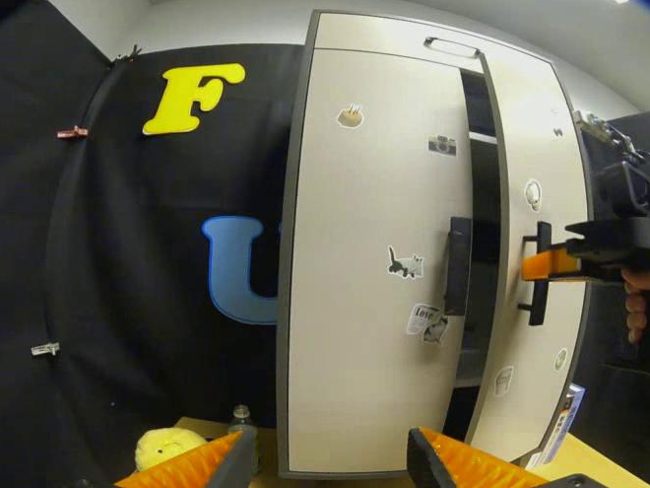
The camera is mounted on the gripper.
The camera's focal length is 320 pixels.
> distance from the spot at x=440, y=113 to the spot at x=133, y=396 in cm?
approx. 114 centimetres
> Give the 3D distance separating the spot at x=203, y=90 and the spot at x=80, y=150. Give it in cm.
approx. 44 centimetres
> From this vantage point, how far off is the spot at x=203, y=90 in cm?
approx. 82 centimetres
> Work out how far the spot at x=440, y=113 is from the camera's viewpoint. Give it in cm.
approx. 44 centimetres
> I want to know how far the spot at x=142, y=336 is from the spot at x=179, y=405. Give it in cm.
approx. 27 centimetres
